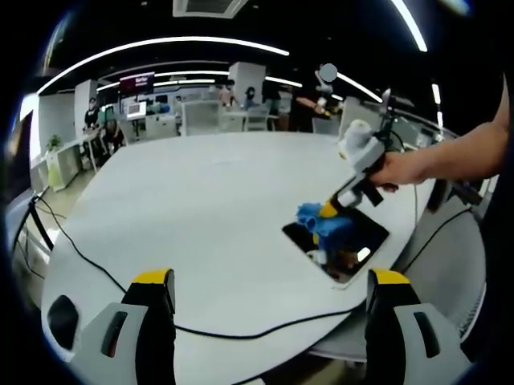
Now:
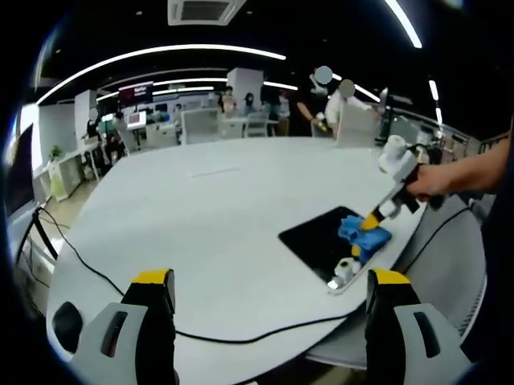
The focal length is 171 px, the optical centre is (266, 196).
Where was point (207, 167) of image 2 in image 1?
[208, 158]
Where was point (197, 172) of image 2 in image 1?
[198, 163]
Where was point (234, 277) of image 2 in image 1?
[238, 270]
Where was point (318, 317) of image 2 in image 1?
[323, 311]
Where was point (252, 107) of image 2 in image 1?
[253, 102]
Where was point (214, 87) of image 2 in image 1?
[216, 79]
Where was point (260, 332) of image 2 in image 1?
[265, 327]
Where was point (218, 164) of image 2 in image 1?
[220, 155]
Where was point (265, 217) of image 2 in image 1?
[268, 210]
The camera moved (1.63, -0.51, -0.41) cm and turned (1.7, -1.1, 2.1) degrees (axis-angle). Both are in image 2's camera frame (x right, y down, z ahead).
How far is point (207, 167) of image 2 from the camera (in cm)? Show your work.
Same point in image 1: (208, 158)
Lens distortion: small
With the camera's turn undone = (208, 158) rotated by (-1.7, 1.1, -2.1) degrees = (211, 166)
Disparity in x = 211 − 207 = 4 px, too small to triangulate
Depth by eye ≈ 64.8 cm
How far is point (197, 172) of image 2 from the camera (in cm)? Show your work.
Same point in image 1: (198, 163)
Lens distortion: too large to triangulate
Depth by eye ≈ 59.6 cm
